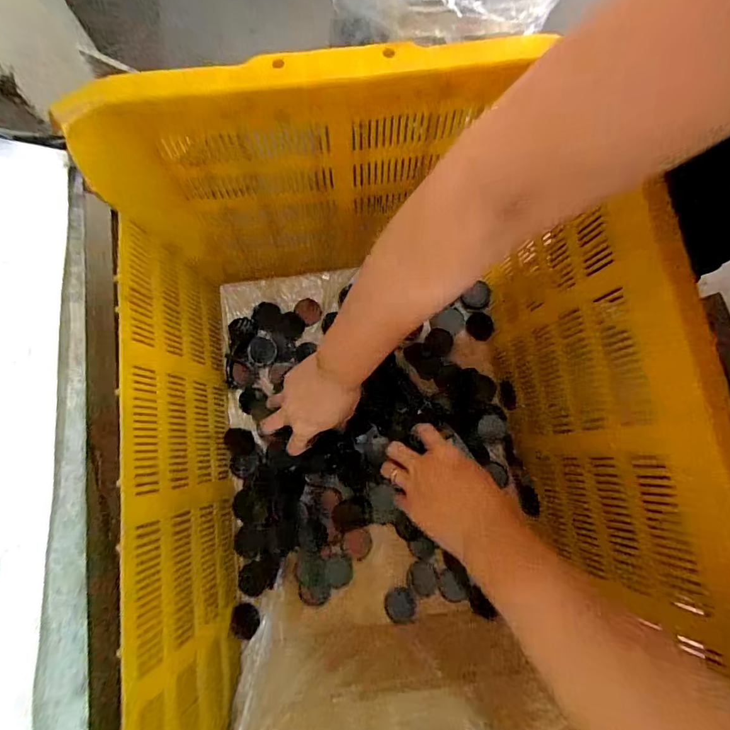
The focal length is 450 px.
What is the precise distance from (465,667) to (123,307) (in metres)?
0.467

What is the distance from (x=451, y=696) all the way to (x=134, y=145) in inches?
22.68

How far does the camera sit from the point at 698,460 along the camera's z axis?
11.64 inches

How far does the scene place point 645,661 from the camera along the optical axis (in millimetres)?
251

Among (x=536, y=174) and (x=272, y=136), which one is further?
(x=272, y=136)

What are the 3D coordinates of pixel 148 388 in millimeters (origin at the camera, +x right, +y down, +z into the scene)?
(-188, 20, 393)

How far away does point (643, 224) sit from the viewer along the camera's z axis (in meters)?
0.312

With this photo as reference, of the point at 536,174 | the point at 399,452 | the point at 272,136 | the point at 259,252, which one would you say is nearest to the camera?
the point at 536,174

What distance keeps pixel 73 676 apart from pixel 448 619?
34.4 centimetres

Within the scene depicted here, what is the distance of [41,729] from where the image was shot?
28.3 centimetres

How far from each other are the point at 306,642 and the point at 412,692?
0.376ft

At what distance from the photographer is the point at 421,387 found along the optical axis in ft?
1.802

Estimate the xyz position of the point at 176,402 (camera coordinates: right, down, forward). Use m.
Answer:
(-0.180, 0.035, 0.434)

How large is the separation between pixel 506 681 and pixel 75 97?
0.620 m

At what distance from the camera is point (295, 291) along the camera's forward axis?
57.7 cm

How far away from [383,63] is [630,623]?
0.412 m

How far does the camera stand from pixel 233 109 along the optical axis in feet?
1.130

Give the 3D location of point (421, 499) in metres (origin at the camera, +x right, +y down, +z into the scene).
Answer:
(0.048, 0.114, 0.390)

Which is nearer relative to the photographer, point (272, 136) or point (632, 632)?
point (632, 632)

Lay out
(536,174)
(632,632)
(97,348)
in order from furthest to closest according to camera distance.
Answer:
1. (97,348)
2. (632,632)
3. (536,174)

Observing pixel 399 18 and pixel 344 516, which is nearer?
pixel 399 18

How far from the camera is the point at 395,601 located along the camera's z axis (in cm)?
50.2

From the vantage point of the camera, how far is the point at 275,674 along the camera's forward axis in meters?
0.461
